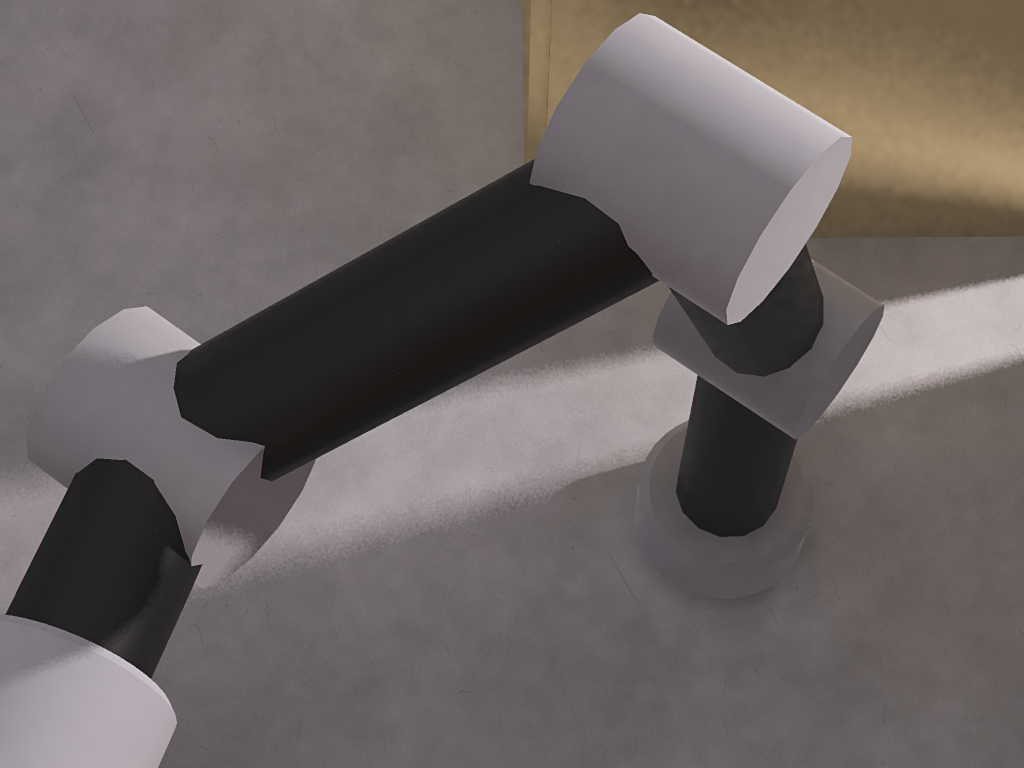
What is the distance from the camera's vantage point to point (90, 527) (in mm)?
557

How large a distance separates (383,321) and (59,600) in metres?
0.109

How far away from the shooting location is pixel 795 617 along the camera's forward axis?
2.891 ft

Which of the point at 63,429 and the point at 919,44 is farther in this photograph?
the point at 919,44

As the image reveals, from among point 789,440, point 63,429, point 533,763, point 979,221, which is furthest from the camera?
point 979,221

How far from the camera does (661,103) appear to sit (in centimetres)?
50.8

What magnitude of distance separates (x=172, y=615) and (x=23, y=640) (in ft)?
0.154

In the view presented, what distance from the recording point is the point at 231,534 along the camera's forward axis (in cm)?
58.1

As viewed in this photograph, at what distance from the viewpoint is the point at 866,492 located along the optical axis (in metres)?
0.906

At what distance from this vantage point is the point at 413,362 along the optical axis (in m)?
0.546

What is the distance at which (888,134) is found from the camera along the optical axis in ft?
2.896

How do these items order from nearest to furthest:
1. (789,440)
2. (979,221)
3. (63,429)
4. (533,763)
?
(63,429) < (789,440) < (533,763) < (979,221)

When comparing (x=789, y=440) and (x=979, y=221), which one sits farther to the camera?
(x=979, y=221)

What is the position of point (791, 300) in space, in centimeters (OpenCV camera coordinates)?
(8.2, -2.4, 62.8)

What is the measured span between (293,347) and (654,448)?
0.347 meters

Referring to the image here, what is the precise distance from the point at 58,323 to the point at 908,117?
0.375m

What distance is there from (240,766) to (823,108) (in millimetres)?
352

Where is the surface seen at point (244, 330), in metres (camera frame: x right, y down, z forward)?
(-0.071, -0.014, 0.567)

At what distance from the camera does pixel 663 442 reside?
87.8 cm

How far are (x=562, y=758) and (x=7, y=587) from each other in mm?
240

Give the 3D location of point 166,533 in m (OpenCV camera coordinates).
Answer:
(-0.090, 0.039, 0.561)

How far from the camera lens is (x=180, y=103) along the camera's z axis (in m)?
0.988

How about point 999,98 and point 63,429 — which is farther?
point 999,98
